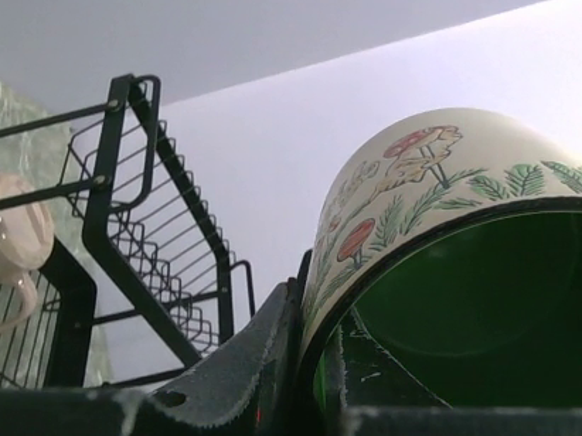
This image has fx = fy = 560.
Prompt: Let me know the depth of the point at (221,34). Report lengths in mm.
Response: 782 millimeters

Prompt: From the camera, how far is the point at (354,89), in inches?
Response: 35 inches

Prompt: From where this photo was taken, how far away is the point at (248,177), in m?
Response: 0.90 meters

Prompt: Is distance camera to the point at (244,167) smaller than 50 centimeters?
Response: no

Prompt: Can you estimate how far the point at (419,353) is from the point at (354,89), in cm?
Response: 76 centimeters

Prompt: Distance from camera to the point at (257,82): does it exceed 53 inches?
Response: no

